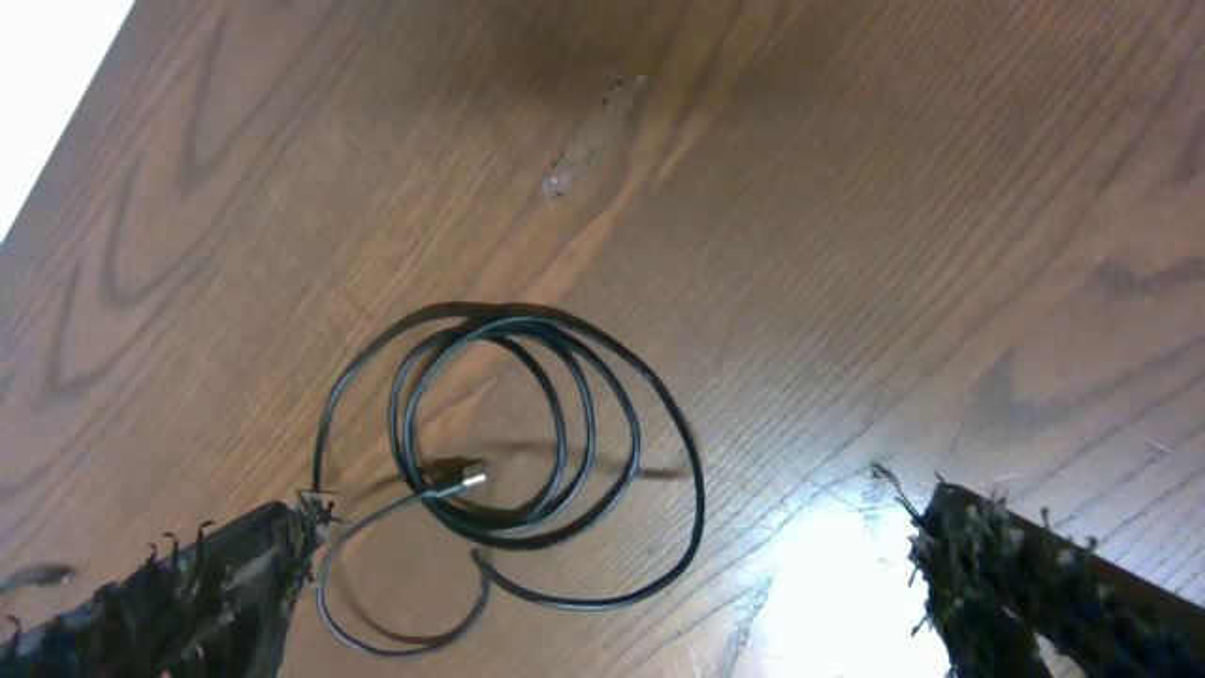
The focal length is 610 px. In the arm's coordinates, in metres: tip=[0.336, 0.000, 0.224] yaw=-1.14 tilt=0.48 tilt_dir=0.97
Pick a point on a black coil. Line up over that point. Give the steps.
Black coil: at (499, 528)
Where the gripper would land: (712, 394)
Offset right in the picture ≈ -0.118 m
Offset up in the picture ≈ -0.081 m
Picture right, in the arm's axes = (cos(yaw), sin(yaw)) = (cos(-1.14), sin(-1.14)) = (0.418, -0.909)
Picture up, in the arm's axes = (-sin(yaw), cos(yaw)) = (0.909, 0.418)
Move = offset right × picture right + offset up × picture up = -0.118 × (0.418, -0.909) + (-0.081) × (0.909, 0.418) = (-0.123, 0.073) m
Target = tip + move = (0.336, 0.000) + (-0.123, 0.073) = (0.213, 0.073) m
Distance to move = √((-0.123)² + 0.073²) = 0.143 m
Already lined up (within 0.02 m)? 0.143 ≥ 0.02, so no
